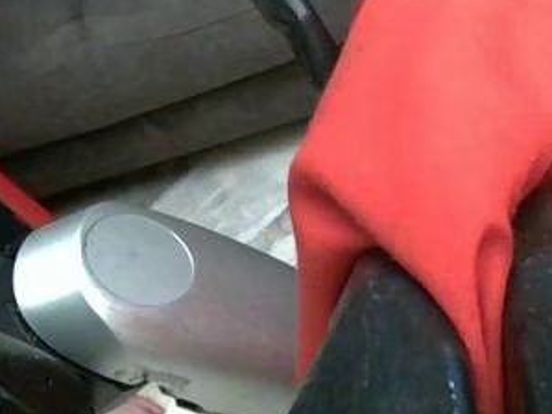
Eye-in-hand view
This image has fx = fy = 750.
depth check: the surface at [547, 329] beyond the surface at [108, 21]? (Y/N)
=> N
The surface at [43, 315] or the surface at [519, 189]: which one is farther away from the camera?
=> surface at [43, 315]
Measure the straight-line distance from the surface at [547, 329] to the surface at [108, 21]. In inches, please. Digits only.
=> 48.5
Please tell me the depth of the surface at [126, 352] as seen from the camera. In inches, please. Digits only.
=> 11.6
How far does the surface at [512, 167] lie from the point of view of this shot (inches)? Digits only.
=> 2.9
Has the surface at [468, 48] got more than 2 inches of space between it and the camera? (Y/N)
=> Y
